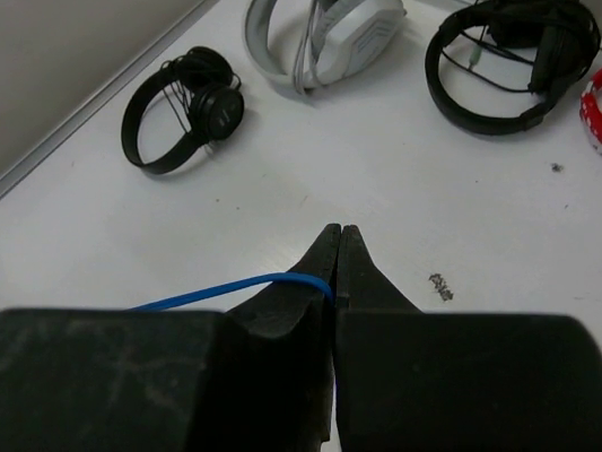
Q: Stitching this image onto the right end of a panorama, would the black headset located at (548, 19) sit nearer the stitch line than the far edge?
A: No
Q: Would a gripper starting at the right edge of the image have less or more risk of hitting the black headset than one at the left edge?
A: More
